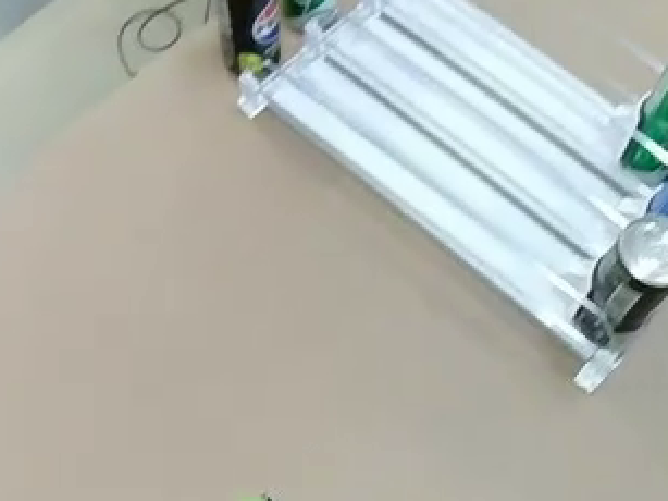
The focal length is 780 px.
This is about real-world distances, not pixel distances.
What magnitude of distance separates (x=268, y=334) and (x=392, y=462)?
13.5 centimetres

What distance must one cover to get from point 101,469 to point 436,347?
0.268m

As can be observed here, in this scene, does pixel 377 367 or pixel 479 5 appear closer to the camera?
pixel 377 367

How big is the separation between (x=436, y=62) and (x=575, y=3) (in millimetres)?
173

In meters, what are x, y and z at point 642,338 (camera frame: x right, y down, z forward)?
(0.246, 0.069, 0.589)

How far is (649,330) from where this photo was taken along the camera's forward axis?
1.944 feet

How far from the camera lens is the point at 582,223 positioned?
62.5cm

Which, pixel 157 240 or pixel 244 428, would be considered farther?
pixel 157 240

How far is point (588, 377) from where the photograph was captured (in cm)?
57.0

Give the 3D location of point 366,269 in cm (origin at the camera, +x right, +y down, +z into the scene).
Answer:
(2.5, 1.4, 61.6)

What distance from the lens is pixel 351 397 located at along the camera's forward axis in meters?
0.571

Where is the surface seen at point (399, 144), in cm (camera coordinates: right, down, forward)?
(5.4, -9.0, 65.8)

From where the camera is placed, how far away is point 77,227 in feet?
2.075

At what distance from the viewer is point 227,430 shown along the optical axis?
560mm

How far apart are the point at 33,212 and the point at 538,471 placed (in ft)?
1.509

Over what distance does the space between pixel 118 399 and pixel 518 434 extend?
301mm

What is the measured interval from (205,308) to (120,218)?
0.360 ft

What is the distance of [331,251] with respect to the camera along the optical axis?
0.622 meters

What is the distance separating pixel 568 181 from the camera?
2.111 ft

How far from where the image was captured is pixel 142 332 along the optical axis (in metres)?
0.593

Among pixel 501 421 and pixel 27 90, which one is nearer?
pixel 501 421

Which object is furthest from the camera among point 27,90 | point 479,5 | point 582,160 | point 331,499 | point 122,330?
point 27,90

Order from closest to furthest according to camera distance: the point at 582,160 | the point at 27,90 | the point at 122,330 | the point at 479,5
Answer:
the point at 122,330, the point at 582,160, the point at 479,5, the point at 27,90
